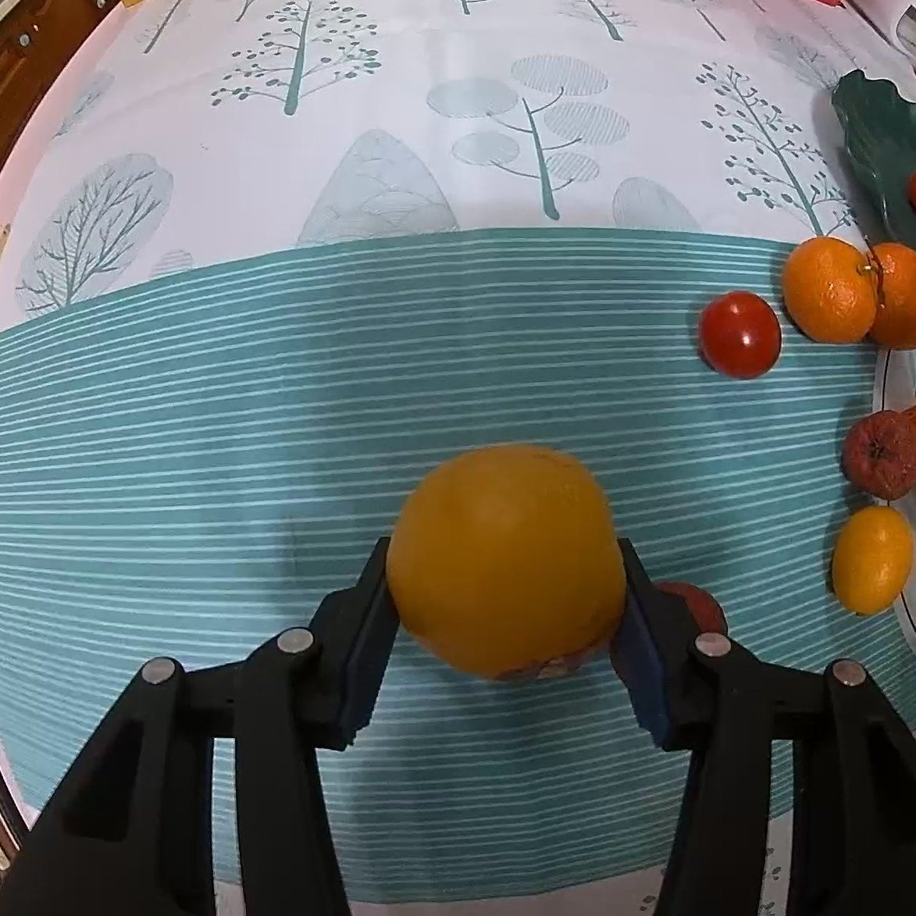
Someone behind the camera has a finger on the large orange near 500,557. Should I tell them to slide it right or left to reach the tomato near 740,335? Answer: Right.
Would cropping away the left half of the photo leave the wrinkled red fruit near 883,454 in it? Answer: Yes.
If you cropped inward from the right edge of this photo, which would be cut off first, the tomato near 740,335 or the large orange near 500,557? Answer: The tomato.
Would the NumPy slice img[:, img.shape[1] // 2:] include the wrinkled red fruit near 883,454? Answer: Yes.
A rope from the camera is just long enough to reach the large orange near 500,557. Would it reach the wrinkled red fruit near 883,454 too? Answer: No.
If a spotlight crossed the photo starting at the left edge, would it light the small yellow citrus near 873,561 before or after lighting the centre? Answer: After.
